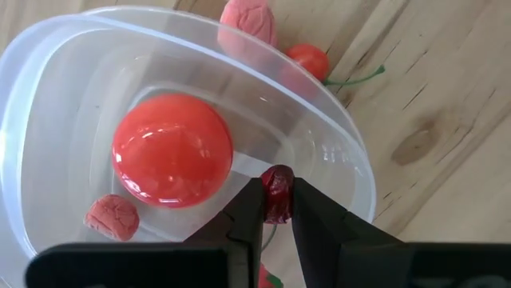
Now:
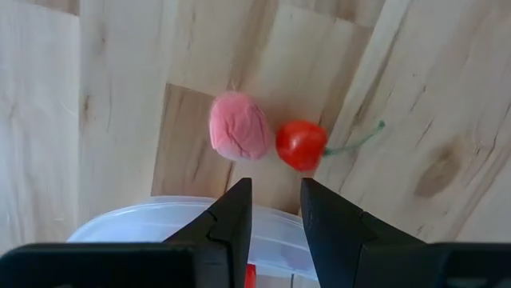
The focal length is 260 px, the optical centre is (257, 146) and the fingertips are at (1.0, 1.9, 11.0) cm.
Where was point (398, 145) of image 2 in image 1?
[389, 101]
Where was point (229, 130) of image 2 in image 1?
[240, 21]
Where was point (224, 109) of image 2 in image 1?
[241, 1]
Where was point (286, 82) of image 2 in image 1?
[304, 7]
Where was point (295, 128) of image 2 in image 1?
[302, 49]
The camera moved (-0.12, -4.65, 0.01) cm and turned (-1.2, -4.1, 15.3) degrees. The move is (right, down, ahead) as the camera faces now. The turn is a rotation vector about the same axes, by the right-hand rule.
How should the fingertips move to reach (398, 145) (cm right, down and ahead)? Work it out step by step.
Same point in image 1: (389, 101)
Lens distortion: small
With the camera's turn undone = (389, 101) rotated by (1.2, 4.1, -15.3) degrees = (396, 56)
Shift in y = 56 - 145 = -89 px
Pixels from centre = 56 - 146 = -90 px
Depth = (focal length · move down - pixels from centre · move ahead) / shift = (260 · (-4.65) - (-90) · 0.01) / (-89) = (-1209 - (-0.9)) / (-89) = -1208.1 / (-89) = 13.6 cm
Right of the camera = (x - centre x) · depth / focal length = (398 - 257) · 13.6 / 260 = 7.4 cm
Down from the camera = (y - centre y) · depth / focal length = (145 - 146) · 13.6 / 260 = -0.1 cm
Offset = (right, down, depth) - fingertips = (7.4, -0.1, 13.6) - (1.0, 1.9, 11.0) = (6.4, -2.0, 2.6) cm
Would closing now pinch that exact spot? no
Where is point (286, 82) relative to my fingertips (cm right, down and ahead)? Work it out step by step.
Same point in image 1: (304, 7)
Lens distortion: small
With the camera's turn undone = (304, 7) rotated by (1.2, 4.1, -15.3) degrees = (284, -12)
Shift in y = -12 - 82 = -94 px
Pixels from centre = -12 - 146 = -158 px
Depth = (focal length · move down - pixels from centre · move ahead) / shift = (260 · (-4.65) - (-158) · 0.01) / (-94) = (-1209 - (-1.58)) / (-94) = -1207.42 / (-94) = 12.8 cm
Right of the camera = (x - centre x) · depth / focal length = (286 - 257) · 12.8 / 260 = 1.4 cm
Down from the camera = (y - centre y) · depth / focal length = (82 - 146) · 12.8 / 260 = -3.2 cm
Offset = (right, down, depth) - fingertips = (1.4, -3.2, 12.8) - (1.0, 1.9, 11.0) = (0.4, -5.1, 1.8) cm
Would closing now pinch that exact spot? no
